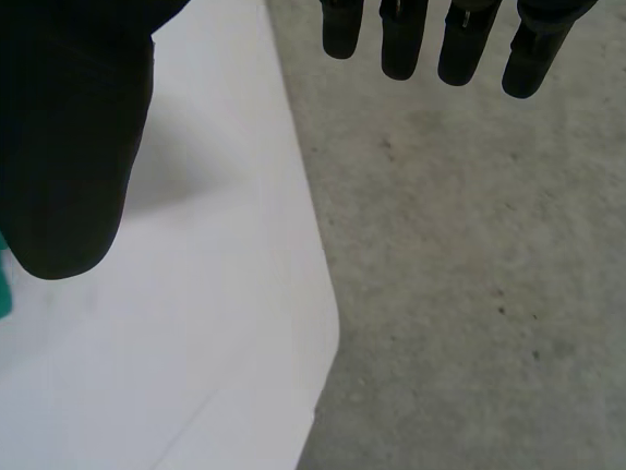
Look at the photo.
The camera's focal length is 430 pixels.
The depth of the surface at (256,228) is 37.1 cm.
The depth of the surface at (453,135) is 49.4 cm.
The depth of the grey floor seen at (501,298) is 52.9 cm.
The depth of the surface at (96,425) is 18.2 cm.
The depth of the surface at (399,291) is 56.2 cm.
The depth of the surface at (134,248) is 22.2 cm.
